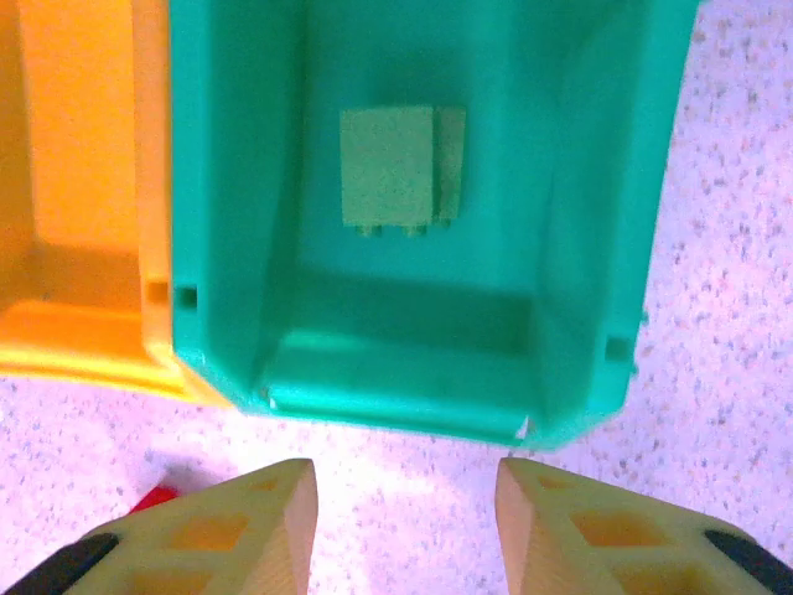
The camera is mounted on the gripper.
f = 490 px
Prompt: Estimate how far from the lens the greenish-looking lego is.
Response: 0.157m

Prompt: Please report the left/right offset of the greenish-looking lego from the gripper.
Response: 0.001m left

